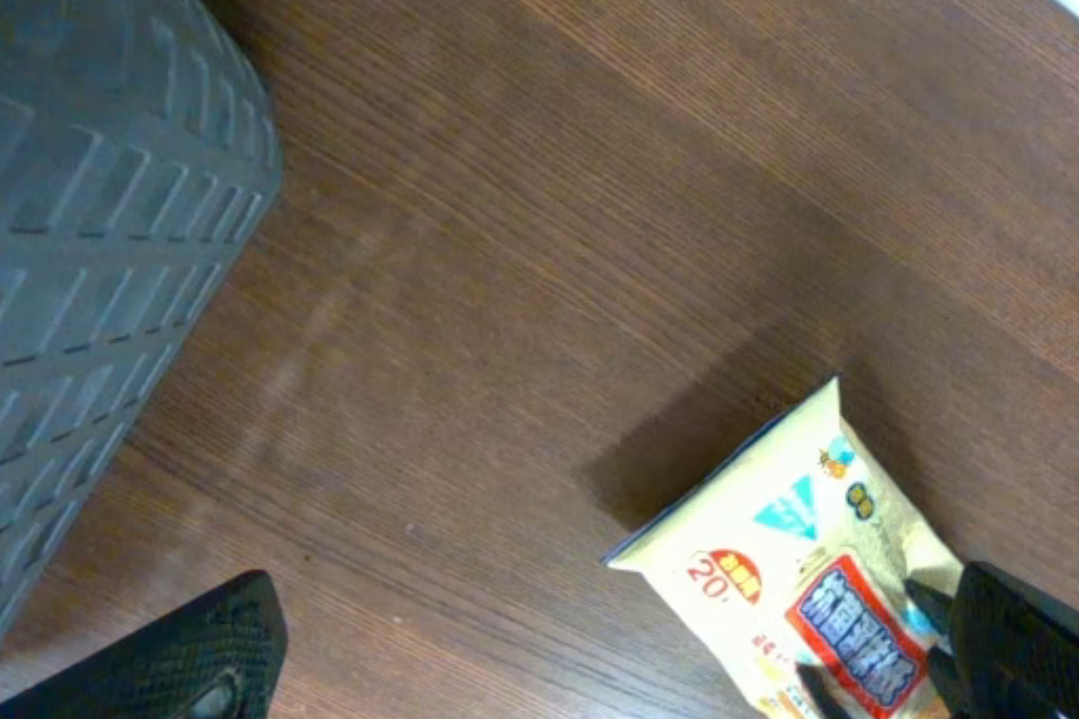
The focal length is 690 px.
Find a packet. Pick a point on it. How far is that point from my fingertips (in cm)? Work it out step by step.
Where the fingertips would meet: pixel (615, 607), depth ≈ 9.5 cm
Packet: pixel (781, 553), depth ≈ 32.1 cm
Ahead = object depth - fingertip depth = 32.1 - 9.5 = 22.6 cm
Right of the fingertips ≈ 7.6 cm
Down from the fingertips ≈ 5.5 cm
Distance = √(ahead² + right² + down²) = √(22.6² + 7.6² + 5.5²) = 24.5 cm
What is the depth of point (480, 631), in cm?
33.8
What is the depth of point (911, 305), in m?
0.347
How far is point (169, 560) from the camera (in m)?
0.318
